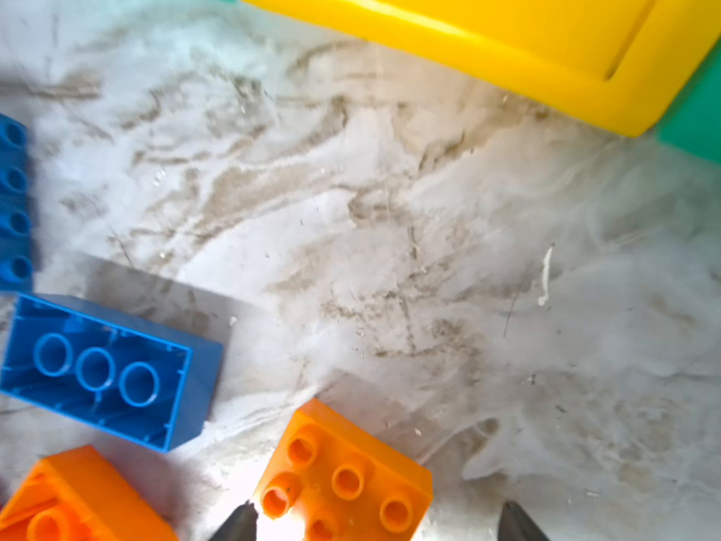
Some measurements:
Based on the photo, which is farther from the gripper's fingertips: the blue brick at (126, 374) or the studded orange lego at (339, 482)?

the blue brick

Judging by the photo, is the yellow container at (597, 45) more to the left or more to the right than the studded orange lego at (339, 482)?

right

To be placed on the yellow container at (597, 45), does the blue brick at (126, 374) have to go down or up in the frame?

up

